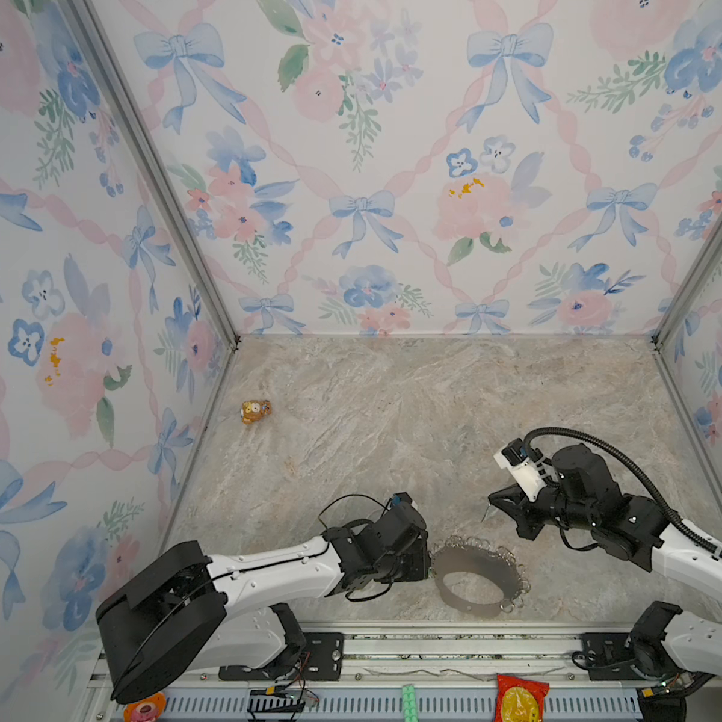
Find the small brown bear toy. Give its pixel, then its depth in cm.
(251, 411), 103.7 cm
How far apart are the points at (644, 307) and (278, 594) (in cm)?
111.4
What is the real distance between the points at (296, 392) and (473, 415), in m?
0.440
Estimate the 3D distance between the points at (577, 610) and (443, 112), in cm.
94.8
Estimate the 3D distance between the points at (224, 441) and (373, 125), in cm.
74.2
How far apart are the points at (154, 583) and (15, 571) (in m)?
0.299
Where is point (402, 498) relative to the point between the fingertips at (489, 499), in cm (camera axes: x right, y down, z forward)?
-15.3, 0.6, 2.7
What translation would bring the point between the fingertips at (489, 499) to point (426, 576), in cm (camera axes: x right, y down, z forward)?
-11.0, 11.7, -4.0
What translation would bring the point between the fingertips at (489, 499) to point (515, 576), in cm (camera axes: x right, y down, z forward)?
5.7, 15.8, 5.6
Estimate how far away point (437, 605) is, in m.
0.814
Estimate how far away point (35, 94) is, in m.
0.636
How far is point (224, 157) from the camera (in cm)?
89.3
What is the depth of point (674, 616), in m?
0.658
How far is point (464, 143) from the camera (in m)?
0.885
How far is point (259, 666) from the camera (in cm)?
62.0
